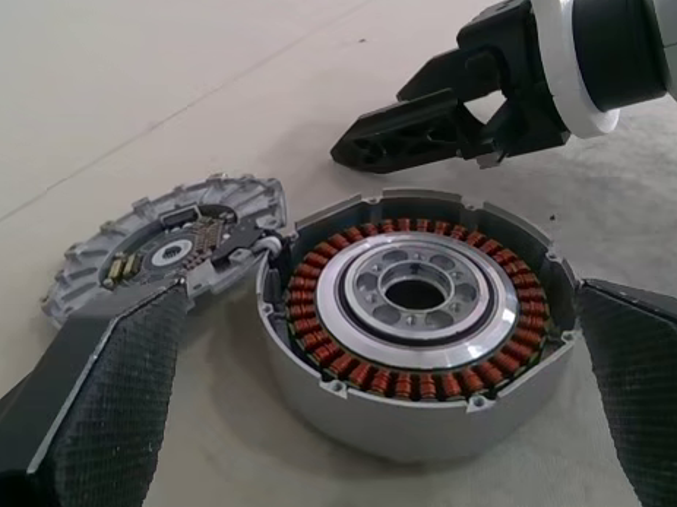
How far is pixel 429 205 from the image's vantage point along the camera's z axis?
18.6 cm

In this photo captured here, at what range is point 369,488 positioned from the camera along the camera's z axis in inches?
5.42

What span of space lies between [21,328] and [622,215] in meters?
0.21

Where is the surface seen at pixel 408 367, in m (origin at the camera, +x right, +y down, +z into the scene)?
(0.017, 0.028, 0.140)

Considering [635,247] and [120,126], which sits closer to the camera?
[635,247]

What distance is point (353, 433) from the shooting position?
13.7 cm

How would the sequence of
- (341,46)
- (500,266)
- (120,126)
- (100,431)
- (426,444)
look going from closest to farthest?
(100,431), (426,444), (500,266), (120,126), (341,46)

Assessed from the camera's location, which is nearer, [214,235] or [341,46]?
[214,235]

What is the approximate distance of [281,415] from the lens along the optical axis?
0.15m

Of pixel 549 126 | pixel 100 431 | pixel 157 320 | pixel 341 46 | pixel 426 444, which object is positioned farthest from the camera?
pixel 341 46

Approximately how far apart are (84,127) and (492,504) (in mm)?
264

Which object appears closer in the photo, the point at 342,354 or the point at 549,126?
the point at 342,354

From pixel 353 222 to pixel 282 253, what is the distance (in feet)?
0.09

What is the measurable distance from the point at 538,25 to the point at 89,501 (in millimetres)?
194

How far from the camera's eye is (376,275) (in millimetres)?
162

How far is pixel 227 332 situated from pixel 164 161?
120 mm

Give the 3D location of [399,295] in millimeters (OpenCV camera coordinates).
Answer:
(17, 12, 162)

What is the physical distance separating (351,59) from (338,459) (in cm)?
27.5

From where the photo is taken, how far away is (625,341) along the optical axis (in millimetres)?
86

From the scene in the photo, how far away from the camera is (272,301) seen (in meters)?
0.16

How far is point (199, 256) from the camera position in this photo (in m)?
0.18

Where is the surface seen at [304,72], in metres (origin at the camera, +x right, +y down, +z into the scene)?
(-0.020, -0.109, 0.343)

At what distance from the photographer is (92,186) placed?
250 millimetres
